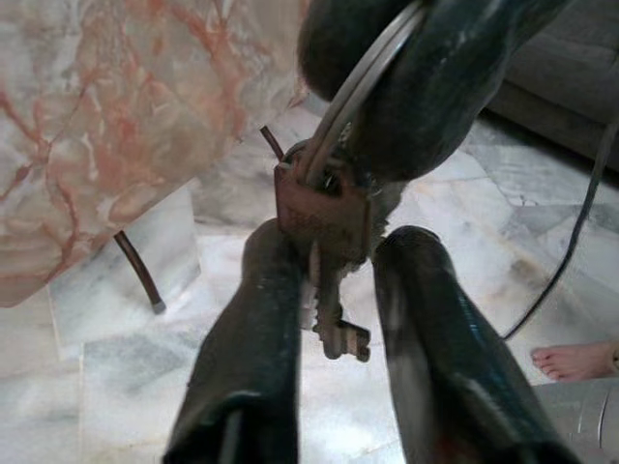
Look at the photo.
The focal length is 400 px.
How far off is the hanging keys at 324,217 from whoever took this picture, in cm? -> I'd say 7.8 cm.
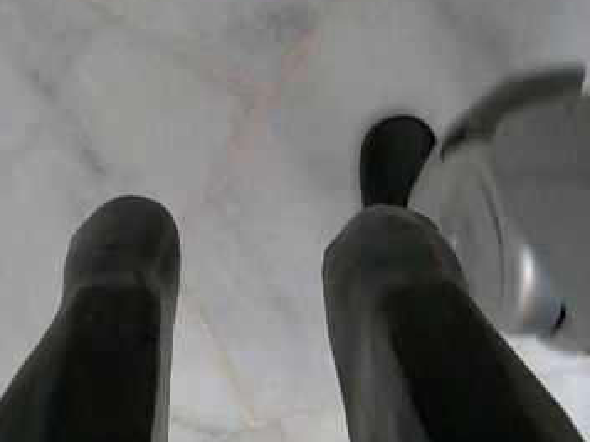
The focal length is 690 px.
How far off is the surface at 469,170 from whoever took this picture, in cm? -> I'd say 28.3 cm.
